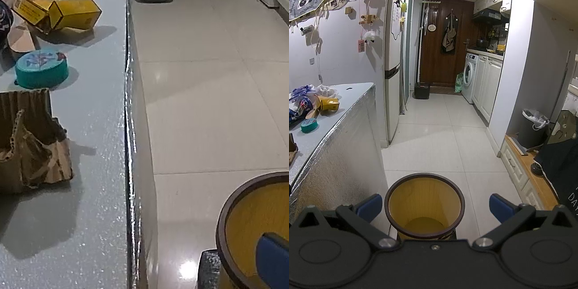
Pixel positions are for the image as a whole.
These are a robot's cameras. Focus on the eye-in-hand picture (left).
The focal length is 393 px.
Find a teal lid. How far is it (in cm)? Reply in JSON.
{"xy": [42, 69], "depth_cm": 33.6}
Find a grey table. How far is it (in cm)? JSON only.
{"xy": [49, 234], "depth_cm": 21.7}
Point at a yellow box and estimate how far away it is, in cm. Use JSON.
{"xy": [59, 11], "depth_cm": 39.1}
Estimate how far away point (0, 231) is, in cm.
21.8
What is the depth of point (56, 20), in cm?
39.8
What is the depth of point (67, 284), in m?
0.190
